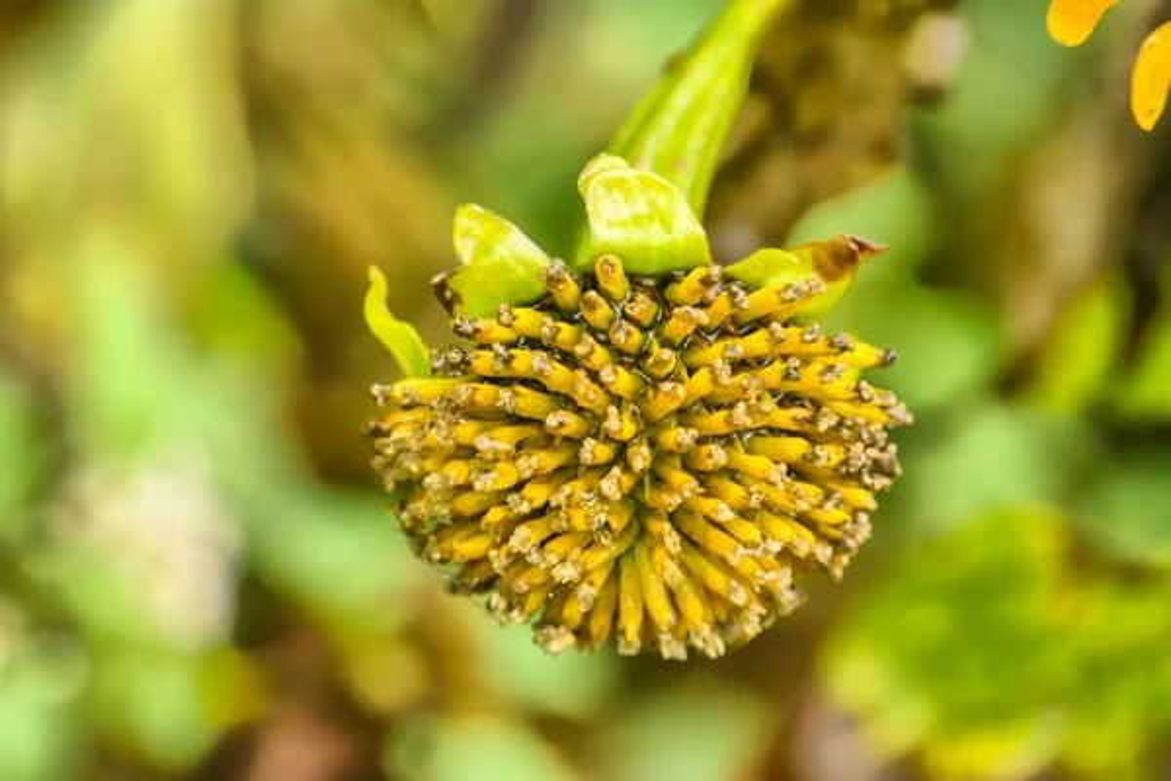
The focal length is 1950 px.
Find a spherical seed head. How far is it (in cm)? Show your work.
Position in the image: (641, 459)
Opposite edges: (383, 475), (910, 420)
Size in the image = sqrt((910 - 383)**2 + (475 - 420)**2) = 530 px
True size ~ 2.4 cm
Depth = focal length * true size / size in the image = 1950 * 2.4 / 530 = 8.8 cm
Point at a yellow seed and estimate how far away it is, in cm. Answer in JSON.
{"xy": [629, 606], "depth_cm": 8.9}
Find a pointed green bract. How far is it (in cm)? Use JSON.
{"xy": [808, 266], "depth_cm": 8.9}
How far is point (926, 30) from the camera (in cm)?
11.1
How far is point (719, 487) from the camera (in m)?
0.09
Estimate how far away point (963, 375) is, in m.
0.13
